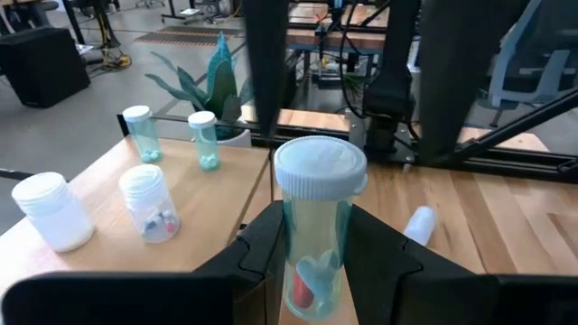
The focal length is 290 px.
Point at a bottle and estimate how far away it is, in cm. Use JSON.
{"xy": [137, 114], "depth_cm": 31.2}
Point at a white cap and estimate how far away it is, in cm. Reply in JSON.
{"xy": [320, 162], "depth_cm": 8.8}
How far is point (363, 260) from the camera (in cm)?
8.1
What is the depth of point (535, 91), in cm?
164.7
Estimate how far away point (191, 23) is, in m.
5.254
